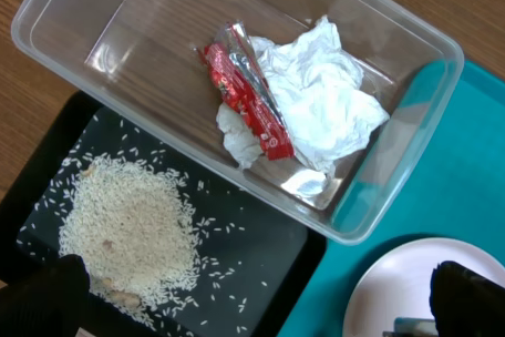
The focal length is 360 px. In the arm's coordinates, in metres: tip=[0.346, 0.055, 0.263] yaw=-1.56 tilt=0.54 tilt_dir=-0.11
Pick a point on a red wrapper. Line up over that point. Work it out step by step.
Red wrapper: pixel (239, 81)
Where the gripper would land: (240, 202)
Error right in the picture ≈ -0.004 m
Error up in the picture ≈ 0.111 m
Picture right, in the arm's axes = (cos(yaw), sin(yaw)) = (cos(-1.56), sin(-1.56)) = (0.011, -1.000)
Picture up, in the arm's axes = (-sin(yaw), cos(yaw)) = (1.000, 0.011)
Move = error right × picture right + error up × picture up = -0.004 × (0.011, -1.000) + 0.111 × (1.000, 0.011) = (0.111, 0.005) m
Goal = tip + move = (0.346, 0.055) + (0.111, 0.005) = (0.457, 0.060) m
Distance to move = √(0.111² + 0.005²) = 0.111 m
Lined up to begin with (within 0.02 m)? 0.111 ≥ 0.02, so no
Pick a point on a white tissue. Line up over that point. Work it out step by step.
White tissue: pixel (332, 114)
Where the gripper would land: (240, 202)
Error right in the picture ≈ 0.087 m
Error up in the picture ≈ 0.086 m
Picture right, in the arm's axes = (cos(yaw), sin(yaw)) = (cos(-1.56), sin(-1.56)) = (0.011, -1.000)
Picture up, in the arm's axes = (-sin(yaw), cos(yaw)) = (1.000, 0.011)
Move = error right × picture right + error up × picture up = 0.087 × (0.011, -1.000) + 0.086 × (1.000, 0.011) = (0.087, -0.086) m
Goal = tip + move = (0.346, 0.055) + (0.087, -0.086) = (0.433, -0.031) m
Distance to move = √(0.087² + (-0.086)²) = 0.122 m
Lined up to begin with (within 0.02 m)? 0.122 ≥ 0.02, so no
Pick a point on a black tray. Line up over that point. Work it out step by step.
Black tray: pixel (278, 248)
Where the gripper would land: (240, 202)
Error right in the picture ≈ 0.040 m
Error up in the picture ≈ -0.046 m
Picture right, in the arm's axes = (cos(yaw), sin(yaw)) = (cos(-1.56), sin(-1.56)) = (0.011, -1.000)
Picture up, in the arm's axes = (-sin(yaw), cos(yaw)) = (1.000, 0.011)
Move = error right × picture right + error up × picture up = 0.040 × (0.011, -1.000) + (-0.046) × (1.000, 0.011) = (-0.046, -0.041) m
Goal = tip + move = (0.346, 0.055) + (-0.046, -0.041) = (0.300, 0.014) m
Distance to move = √((-0.046)² + (-0.041)²) = 0.062 m
Lined up to begin with (within 0.02 m)? 0.062 ≥ 0.02, so no
